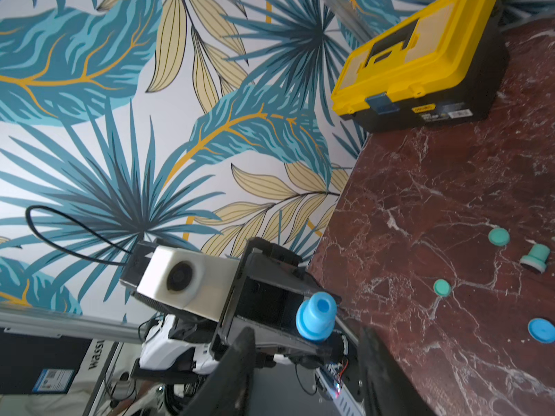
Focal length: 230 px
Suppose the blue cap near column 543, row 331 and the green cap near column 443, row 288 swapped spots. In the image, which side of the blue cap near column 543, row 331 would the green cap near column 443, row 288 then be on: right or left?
right
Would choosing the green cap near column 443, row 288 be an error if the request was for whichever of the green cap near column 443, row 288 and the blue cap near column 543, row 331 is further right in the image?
yes
